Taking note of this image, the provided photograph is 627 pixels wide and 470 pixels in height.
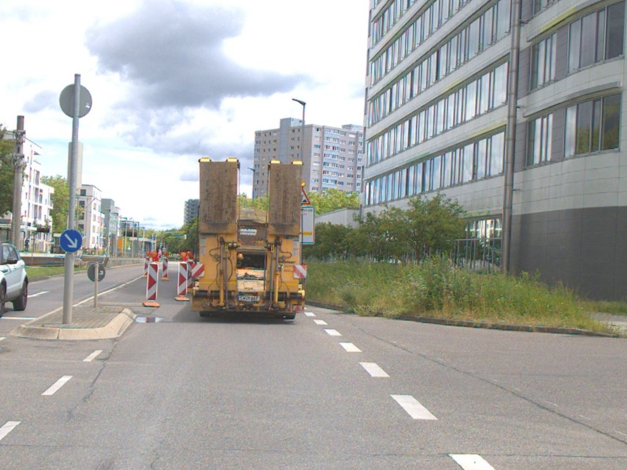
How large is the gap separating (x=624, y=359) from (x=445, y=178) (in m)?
42.4

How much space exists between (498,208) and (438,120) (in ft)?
45.4

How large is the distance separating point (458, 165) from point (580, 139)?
16.4 metres

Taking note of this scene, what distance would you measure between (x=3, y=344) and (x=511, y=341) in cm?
936

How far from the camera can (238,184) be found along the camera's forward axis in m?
20.0

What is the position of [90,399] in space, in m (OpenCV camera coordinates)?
(-2.32, 1.63, 9.50)

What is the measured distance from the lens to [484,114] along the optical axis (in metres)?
49.5

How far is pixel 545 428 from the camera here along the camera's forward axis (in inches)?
343

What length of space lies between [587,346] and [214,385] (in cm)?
888

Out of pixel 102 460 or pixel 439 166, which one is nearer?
pixel 102 460

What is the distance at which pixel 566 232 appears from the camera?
1502 inches

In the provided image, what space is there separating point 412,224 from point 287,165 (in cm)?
1448

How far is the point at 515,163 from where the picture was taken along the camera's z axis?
144ft

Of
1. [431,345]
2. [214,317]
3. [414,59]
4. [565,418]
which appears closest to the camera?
[565,418]

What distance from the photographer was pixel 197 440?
24.8 ft

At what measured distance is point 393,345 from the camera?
16.5 meters

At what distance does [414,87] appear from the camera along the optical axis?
65738mm

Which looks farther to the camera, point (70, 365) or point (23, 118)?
point (23, 118)

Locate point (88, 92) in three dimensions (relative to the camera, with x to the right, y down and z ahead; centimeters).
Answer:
(-413, -251, 1687)

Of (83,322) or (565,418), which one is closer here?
(565,418)

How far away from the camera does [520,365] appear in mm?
13708

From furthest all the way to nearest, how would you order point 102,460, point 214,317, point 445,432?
1. point 214,317
2. point 445,432
3. point 102,460

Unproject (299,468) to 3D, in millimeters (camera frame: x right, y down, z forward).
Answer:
(-104, 1614, 6711)
